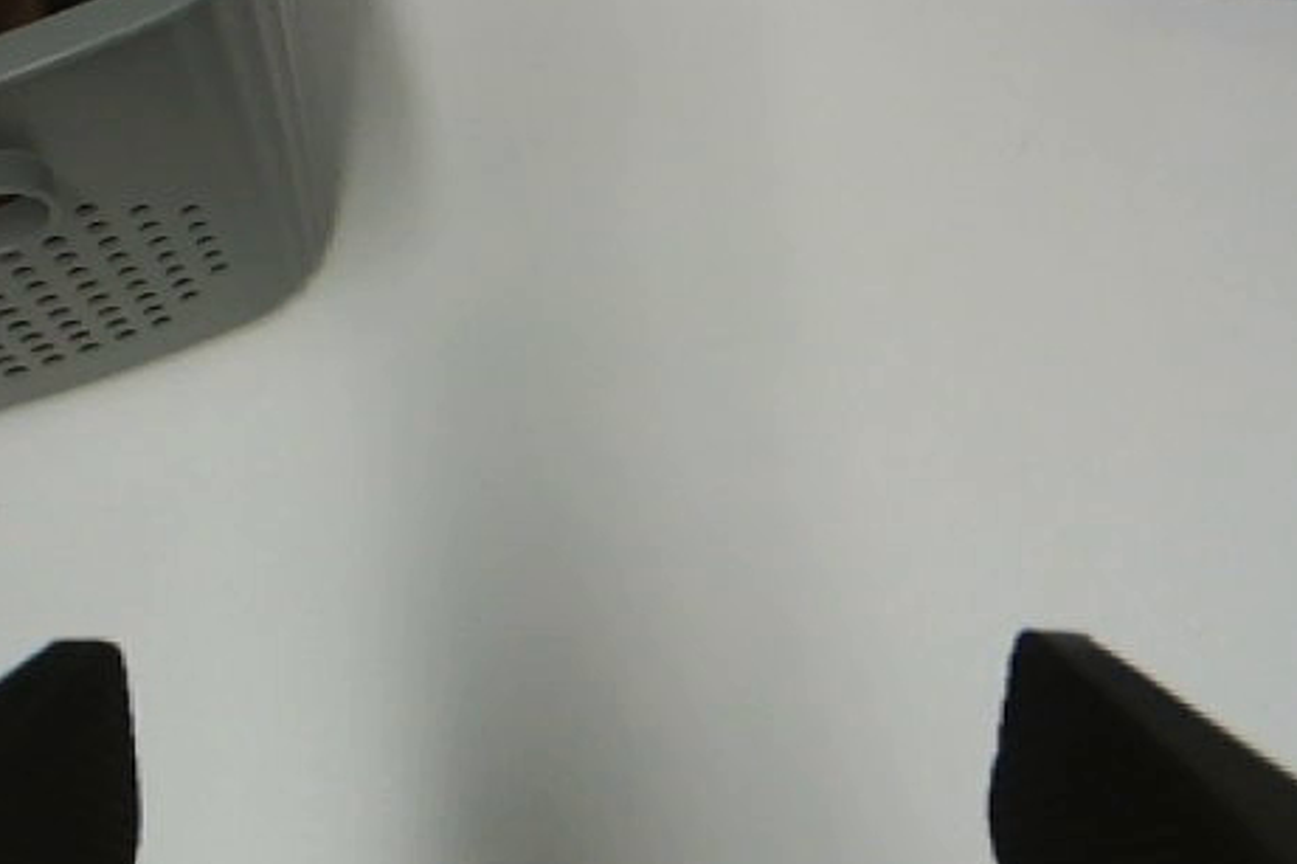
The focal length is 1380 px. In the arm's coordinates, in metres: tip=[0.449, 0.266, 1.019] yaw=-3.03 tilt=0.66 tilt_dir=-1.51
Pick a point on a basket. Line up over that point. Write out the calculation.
Basket: pixel (9, 294)
Going straight down, the gripper lands at: (497, 774)
Gap right in the image ≈ -0.128 m
Gap up in the image ≈ 0.114 m
Image right, in the arm's axes = (cos(yaw), sin(yaw)) = (cos(-3.03), sin(-3.03)) = (-0.994, -0.111)
Image up, in the arm's axes = (-sin(yaw), cos(yaw)) = (0.111, -0.994)
Move = gap right · image right + gap up · image up = -0.128 · (-0.994, -0.111) + 0.114 · (0.111, -0.994) = (0.140, -0.099) m
New position = tip + move = (0.449, 0.266) + (0.140, -0.099) = (0.589, 0.167) m
Distance to move = √(0.140² + (-0.099)²) = 0.171 m
Lined up before the move (within 0.02 m)? 0.171 ≥ 0.02, so no
